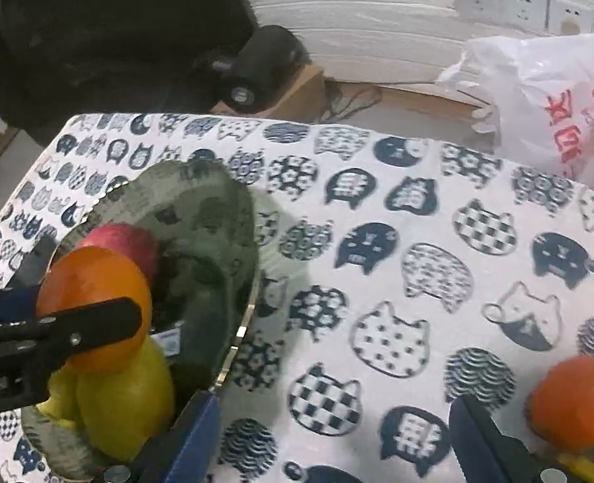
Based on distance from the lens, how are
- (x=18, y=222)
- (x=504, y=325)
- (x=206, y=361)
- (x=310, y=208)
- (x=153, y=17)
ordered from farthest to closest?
(x=153, y=17), (x=18, y=222), (x=310, y=208), (x=206, y=361), (x=504, y=325)

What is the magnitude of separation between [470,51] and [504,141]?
6.47 inches

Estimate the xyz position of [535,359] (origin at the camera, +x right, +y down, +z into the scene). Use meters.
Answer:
(0.129, 0.060, 0.171)

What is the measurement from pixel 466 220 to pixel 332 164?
10.9 cm

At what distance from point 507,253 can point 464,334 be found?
0.194ft

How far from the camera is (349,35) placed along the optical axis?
2.555 feet

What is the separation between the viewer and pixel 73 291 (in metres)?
0.157

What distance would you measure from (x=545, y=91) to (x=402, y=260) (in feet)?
1.552

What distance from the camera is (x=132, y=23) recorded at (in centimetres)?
62.1

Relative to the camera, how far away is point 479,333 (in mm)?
185

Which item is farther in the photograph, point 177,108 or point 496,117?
point 177,108

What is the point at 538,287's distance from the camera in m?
0.188

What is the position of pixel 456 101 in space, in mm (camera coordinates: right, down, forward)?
(345, -327, 771)

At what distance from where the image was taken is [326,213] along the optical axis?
10.33 inches

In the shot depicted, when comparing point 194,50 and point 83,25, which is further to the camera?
point 194,50

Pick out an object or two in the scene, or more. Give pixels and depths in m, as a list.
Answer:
- dark speaker [257, 64]: 0.773 m
- plate [213, 223]: 0.308 m
- orange [96, 277]: 0.163 m

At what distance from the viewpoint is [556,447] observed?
0.139m

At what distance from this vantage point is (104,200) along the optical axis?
12.53 inches
